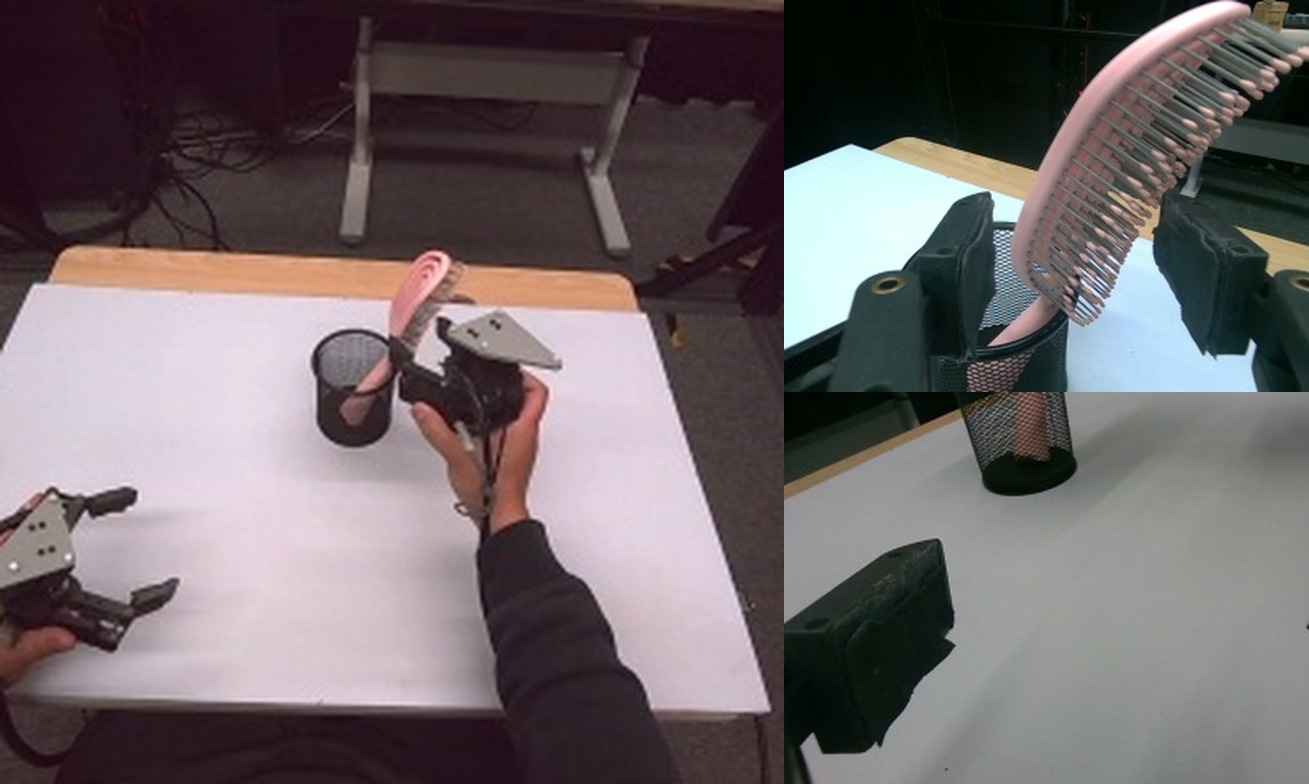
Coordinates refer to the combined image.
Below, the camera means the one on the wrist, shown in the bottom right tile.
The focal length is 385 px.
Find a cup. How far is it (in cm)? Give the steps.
Location: (1014, 428)
Edges: (968, 430), (1067, 414)
Apparent span = sqrt((1067 - 968)^2 + (430 - 414)^2) = 100 px
Physical span ≈ 7.7 cm
Depth = focal length * physical span / apparent span = 385 * 7.7 / 100 = 29.6 cm
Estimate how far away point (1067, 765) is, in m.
0.143
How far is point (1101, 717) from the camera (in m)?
0.157
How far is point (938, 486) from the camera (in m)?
0.344
